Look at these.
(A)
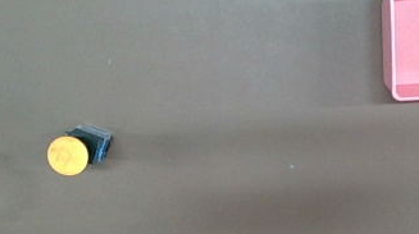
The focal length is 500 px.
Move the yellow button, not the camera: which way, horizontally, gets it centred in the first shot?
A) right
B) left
A
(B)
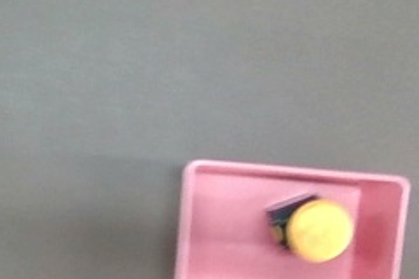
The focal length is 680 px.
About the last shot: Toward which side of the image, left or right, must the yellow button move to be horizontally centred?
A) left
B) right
A
